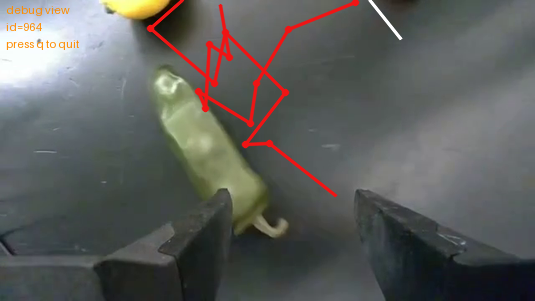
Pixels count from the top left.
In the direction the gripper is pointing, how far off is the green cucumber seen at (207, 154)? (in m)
about 0.048 m
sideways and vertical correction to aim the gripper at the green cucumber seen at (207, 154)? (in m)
left 0.046 m, then up 0.002 m
